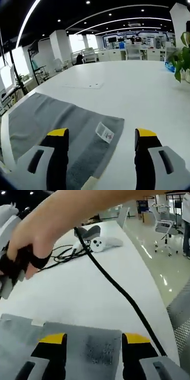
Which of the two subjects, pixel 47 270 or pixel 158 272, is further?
pixel 158 272

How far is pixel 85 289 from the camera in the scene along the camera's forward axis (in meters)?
0.254

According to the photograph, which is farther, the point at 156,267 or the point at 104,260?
the point at 156,267

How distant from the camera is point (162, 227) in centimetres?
170.3

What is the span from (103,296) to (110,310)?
0.131 feet

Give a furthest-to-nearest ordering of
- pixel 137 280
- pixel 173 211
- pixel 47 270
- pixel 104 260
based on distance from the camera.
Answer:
pixel 173 211
pixel 47 270
pixel 104 260
pixel 137 280

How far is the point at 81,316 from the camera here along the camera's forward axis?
19.3 cm

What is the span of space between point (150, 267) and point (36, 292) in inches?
75.76

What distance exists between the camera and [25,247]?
0.127 meters

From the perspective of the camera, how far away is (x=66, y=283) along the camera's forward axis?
0.949 ft

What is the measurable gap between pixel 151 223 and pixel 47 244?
5.540m

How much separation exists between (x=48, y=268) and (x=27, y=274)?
9.51 inches

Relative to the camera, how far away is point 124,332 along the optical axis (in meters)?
0.152

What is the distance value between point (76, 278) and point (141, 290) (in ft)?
0.578

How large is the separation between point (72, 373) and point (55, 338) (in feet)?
0.229

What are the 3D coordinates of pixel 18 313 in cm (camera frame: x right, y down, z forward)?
(-21.5, 7.7, 23.3)

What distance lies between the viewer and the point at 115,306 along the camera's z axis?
19.7cm

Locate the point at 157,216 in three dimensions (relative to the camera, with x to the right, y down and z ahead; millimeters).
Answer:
(1328, -1488, 1634)

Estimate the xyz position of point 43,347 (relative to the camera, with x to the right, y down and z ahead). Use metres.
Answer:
(-0.050, 0.060, 0.081)

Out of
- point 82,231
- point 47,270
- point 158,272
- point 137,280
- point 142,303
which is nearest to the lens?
point 142,303

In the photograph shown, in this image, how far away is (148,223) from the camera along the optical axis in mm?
4090

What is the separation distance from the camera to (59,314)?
0.681ft

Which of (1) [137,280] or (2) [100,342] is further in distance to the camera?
(1) [137,280]
